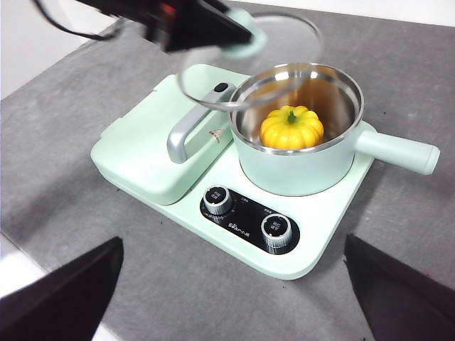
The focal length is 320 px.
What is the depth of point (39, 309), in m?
0.077
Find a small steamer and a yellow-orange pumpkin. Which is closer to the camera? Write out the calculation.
Small steamer: at (306, 170), depth ≈ 35.5 cm
Yellow-orange pumpkin: at (291, 126), depth ≈ 40.1 cm
Compare the depths: 35.5 < 40.1
Answer: small steamer
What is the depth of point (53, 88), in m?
0.754
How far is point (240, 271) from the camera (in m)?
0.405
